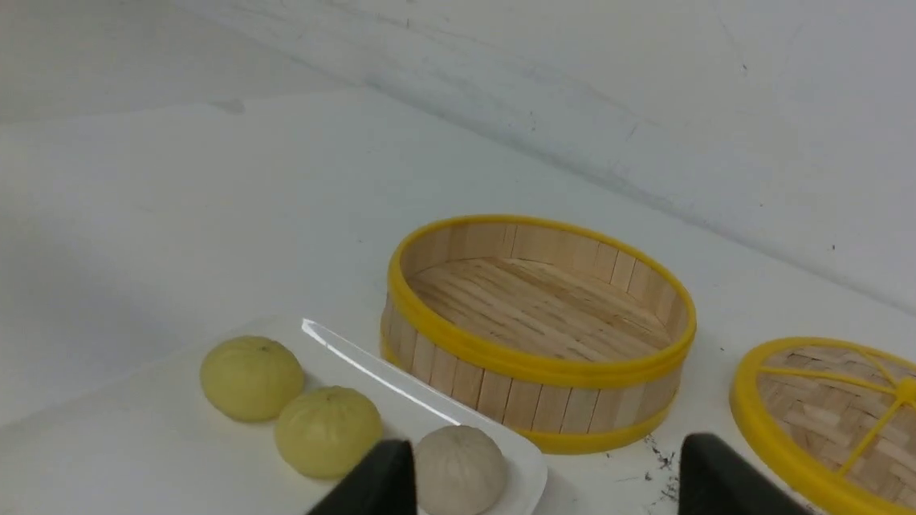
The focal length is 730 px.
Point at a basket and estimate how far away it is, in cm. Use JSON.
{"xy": [539, 318], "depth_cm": 55.3}
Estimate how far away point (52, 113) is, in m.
0.827
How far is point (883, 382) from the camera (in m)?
0.538
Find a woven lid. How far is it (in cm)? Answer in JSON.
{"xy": [893, 450], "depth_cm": 47.7}
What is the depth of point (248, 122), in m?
0.917
